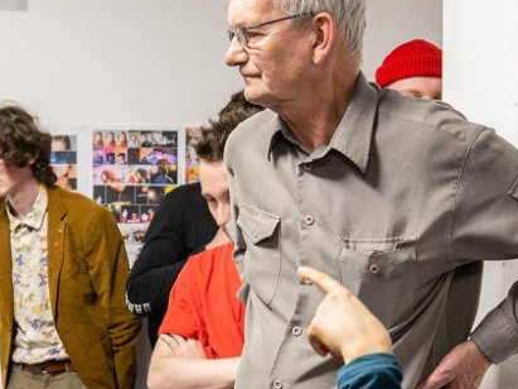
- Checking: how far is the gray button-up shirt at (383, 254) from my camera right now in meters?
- 2.38 m
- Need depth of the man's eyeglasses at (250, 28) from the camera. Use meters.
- 2.43 m
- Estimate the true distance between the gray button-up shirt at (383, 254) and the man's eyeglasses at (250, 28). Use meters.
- 0.43 m
